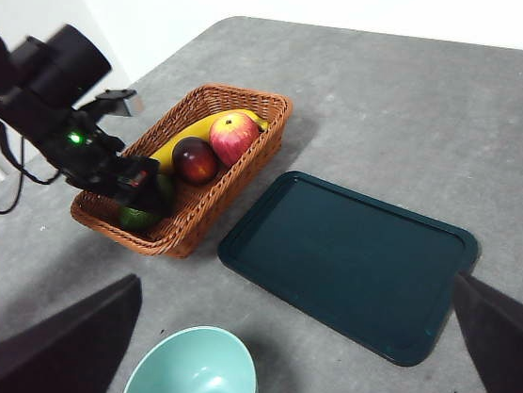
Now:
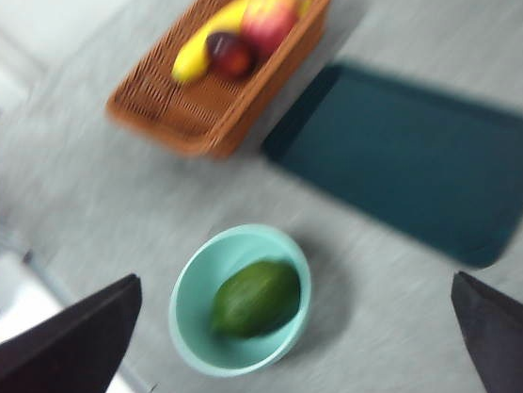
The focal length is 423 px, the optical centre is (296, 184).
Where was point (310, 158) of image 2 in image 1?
[263, 259]
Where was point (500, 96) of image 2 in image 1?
[428, 207]
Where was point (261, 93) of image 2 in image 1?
[220, 198]
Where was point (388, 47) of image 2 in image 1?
[334, 161]
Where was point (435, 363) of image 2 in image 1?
out of view
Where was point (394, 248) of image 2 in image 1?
[337, 347]
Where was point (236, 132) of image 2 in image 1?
[194, 233]
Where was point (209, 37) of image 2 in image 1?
[175, 147]
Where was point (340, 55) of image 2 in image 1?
[293, 165]
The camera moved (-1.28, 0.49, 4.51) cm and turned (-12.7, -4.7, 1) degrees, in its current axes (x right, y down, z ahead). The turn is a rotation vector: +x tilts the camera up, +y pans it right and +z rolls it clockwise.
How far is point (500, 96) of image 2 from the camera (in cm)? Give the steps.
Match in image 1: (428, 207)
Lens distortion: small
With the camera's turn undone = (428, 207) rotated by (12.7, 4.7, -1) degrees = (469, 109)
Shift in x = 469 - 500 = -31 px
Pixels from centre = 469 - 296 = 173 px
Depth = (focal length × move right - pixels from centre × move ahead) / shift = (423 × (-1.28) - 173 × 4.51) / (-31) = (-541.44 - 780.23) / (-31) = -1321.67 / (-31) = 42.6 cm
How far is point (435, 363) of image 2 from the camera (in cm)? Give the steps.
Match in image 1: out of view, so can't triangulate
Depth ≈ 32.7 cm
